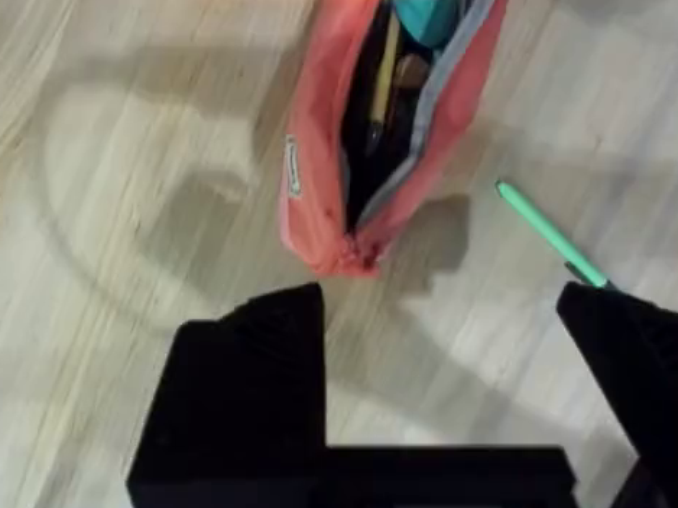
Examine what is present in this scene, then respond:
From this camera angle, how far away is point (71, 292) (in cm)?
34.2

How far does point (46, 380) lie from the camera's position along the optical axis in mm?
350

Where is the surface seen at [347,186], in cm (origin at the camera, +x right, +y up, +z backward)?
(0.4, 3.4, -27.1)

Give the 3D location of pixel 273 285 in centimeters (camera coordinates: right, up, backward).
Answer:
(-4.5, -2.2, -36.3)

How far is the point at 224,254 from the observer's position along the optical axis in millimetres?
354

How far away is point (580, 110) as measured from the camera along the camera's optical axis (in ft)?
1.232

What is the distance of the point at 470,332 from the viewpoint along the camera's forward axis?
395mm

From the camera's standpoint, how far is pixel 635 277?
0.409 metres

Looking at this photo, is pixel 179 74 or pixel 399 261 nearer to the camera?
pixel 179 74

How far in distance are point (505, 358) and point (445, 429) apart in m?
0.071

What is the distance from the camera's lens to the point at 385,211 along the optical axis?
27.3cm

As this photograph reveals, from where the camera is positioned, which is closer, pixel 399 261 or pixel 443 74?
pixel 443 74

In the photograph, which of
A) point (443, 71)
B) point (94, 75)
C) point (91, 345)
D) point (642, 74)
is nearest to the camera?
point (443, 71)

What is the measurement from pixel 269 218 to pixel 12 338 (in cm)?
18.8

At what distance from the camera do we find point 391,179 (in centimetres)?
26.8

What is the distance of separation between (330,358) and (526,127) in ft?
0.701

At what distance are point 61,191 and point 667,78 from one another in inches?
16.55

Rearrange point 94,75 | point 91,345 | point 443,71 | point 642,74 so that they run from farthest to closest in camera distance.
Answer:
point 642,74, point 91,345, point 94,75, point 443,71

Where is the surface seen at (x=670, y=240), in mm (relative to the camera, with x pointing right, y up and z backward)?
(251, 10, -407)

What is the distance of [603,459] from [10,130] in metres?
0.498

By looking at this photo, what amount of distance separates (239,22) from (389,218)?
0.160 meters

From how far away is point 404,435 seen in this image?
15.85 inches
